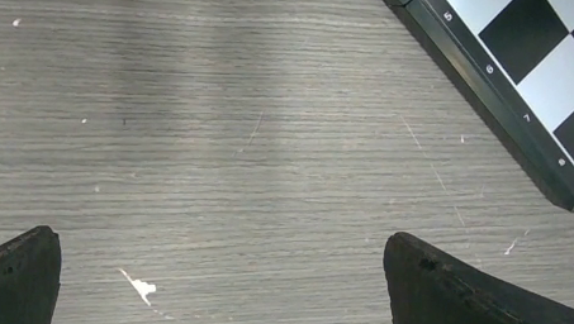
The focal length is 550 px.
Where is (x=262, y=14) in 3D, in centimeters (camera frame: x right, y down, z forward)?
(-1.0, -6.1, 22.7)

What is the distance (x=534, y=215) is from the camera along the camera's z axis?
11.71 inches

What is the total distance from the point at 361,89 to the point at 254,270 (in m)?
0.098

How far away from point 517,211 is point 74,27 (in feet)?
0.762

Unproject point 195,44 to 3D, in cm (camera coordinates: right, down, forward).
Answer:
(-3.8, -4.8, 22.2)

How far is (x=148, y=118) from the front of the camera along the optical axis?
0.226 metres

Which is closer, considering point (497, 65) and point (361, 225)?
point (497, 65)

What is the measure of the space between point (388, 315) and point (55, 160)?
18.5cm

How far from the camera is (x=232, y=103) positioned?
23.4cm

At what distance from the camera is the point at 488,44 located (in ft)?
0.791

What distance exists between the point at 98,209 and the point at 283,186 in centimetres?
8.3

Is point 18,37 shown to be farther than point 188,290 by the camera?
No

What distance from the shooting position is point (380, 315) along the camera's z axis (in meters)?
0.290

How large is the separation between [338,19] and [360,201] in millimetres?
86

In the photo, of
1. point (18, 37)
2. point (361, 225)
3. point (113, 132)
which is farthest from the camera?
point (361, 225)

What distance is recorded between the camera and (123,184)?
0.231 metres

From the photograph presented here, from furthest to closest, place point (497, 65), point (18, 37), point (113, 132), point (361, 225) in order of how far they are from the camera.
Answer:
point (361, 225) > point (497, 65) > point (113, 132) > point (18, 37)

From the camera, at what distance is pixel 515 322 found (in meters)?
0.086

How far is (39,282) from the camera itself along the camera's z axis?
0.127 m

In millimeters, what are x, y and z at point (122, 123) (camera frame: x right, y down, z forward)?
(-69, -16, 223)

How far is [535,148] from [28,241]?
0.226 meters

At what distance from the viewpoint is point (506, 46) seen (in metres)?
0.244

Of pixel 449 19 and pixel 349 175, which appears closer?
pixel 449 19
